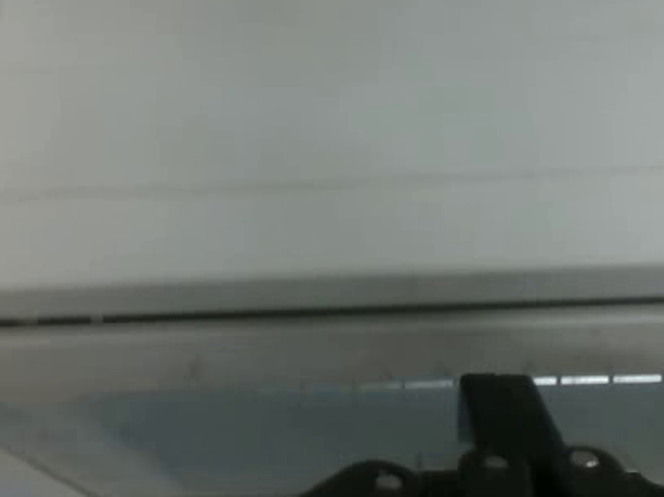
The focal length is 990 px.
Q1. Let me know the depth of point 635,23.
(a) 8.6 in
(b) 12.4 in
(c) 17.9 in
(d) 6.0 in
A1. (a) 8.6 in

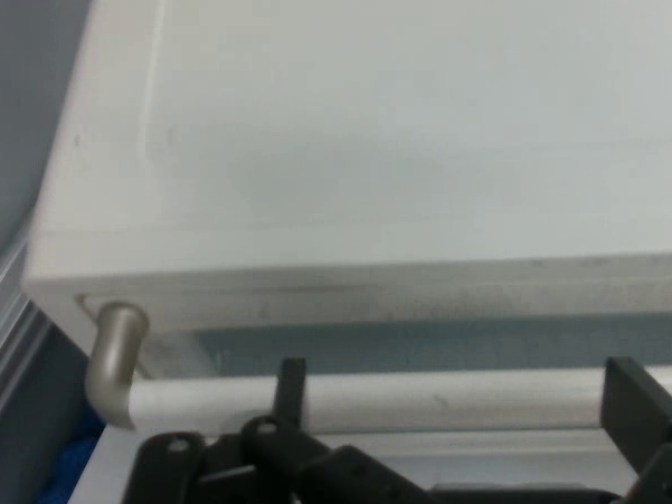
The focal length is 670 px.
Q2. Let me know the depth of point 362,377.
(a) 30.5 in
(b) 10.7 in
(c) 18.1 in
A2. (b) 10.7 in

